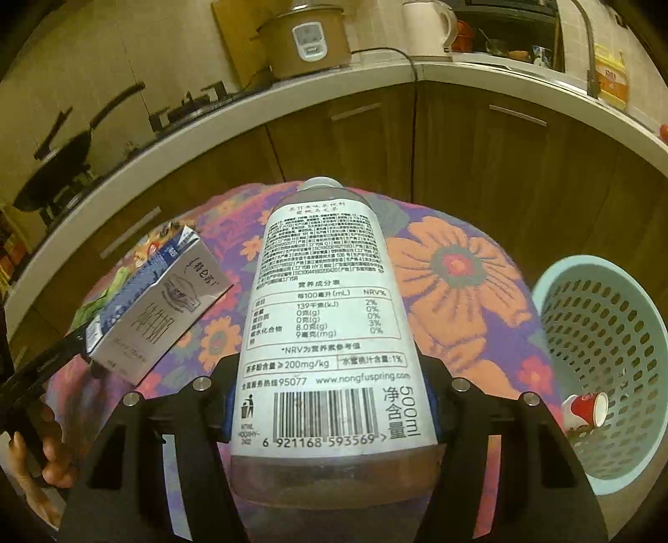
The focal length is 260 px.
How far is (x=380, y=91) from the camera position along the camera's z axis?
467mm

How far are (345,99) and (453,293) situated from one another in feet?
1.52

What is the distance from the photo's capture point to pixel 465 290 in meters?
0.15

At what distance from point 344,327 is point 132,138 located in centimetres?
99.0

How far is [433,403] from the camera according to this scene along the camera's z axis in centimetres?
6.7

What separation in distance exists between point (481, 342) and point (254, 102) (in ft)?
1.45

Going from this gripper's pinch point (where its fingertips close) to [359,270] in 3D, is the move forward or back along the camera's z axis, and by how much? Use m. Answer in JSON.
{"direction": "back", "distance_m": 0.032}

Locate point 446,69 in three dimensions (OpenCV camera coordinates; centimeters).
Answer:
(26.7, -48.2, 42.5)

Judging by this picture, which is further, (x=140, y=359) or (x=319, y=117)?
(x=319, y=117)

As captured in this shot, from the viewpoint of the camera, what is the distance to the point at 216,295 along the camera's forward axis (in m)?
0.19

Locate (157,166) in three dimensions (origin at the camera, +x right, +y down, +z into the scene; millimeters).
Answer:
(-271, -161, 301)

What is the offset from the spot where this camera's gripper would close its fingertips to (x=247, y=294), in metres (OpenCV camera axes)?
(-0.069, -0.019, 0.065)

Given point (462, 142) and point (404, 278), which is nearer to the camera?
point (404, 278)

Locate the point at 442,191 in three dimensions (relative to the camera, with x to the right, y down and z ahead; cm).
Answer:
(33.6, -25.1, 72.0)

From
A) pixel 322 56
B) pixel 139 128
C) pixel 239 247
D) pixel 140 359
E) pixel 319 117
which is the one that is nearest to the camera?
pixel 140 359

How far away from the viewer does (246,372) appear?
0.07 metres

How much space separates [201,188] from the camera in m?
0.38

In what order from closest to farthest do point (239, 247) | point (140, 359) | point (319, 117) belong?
point (140, 359), point (239, 247), point (319, 117)

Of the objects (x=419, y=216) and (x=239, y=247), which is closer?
(x=419, y=216)

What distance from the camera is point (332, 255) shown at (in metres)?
0.10

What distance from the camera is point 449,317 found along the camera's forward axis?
0.470 feet

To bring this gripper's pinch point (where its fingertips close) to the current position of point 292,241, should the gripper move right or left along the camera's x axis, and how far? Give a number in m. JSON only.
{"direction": "left", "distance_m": 0.019}

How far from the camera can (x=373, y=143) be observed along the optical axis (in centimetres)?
54.4

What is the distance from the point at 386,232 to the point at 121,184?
0.39 metres

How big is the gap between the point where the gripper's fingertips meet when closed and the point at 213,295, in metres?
0.12

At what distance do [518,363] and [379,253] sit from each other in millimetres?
104

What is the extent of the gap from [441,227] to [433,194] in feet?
2.12
